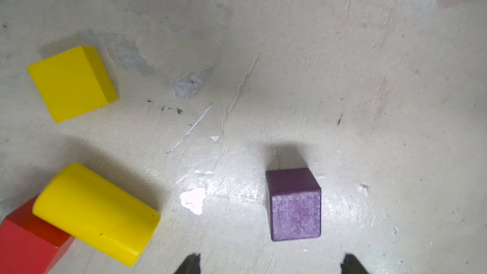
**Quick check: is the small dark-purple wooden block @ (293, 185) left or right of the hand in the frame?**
Right

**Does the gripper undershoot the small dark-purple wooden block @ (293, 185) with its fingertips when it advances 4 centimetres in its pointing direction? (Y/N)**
Y

